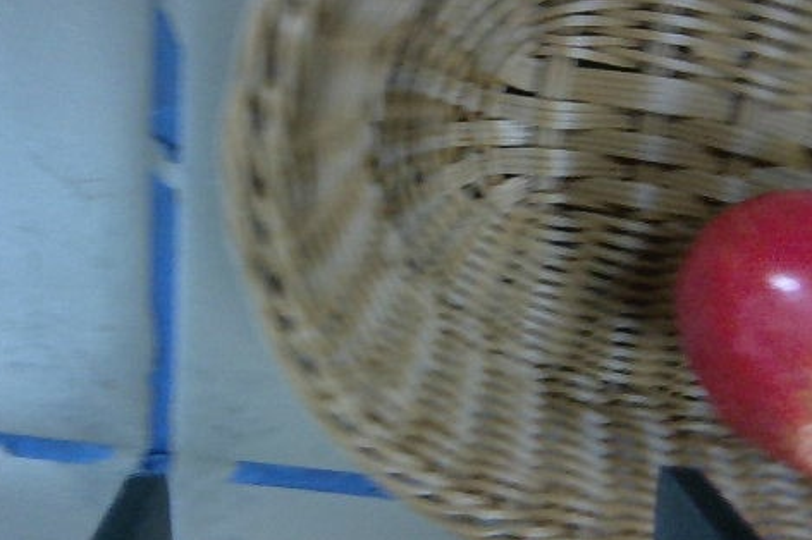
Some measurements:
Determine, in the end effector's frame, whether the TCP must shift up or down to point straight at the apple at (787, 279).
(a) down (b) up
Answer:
b
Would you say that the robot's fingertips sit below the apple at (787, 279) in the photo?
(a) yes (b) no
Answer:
a
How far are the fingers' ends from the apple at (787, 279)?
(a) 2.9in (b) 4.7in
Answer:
b
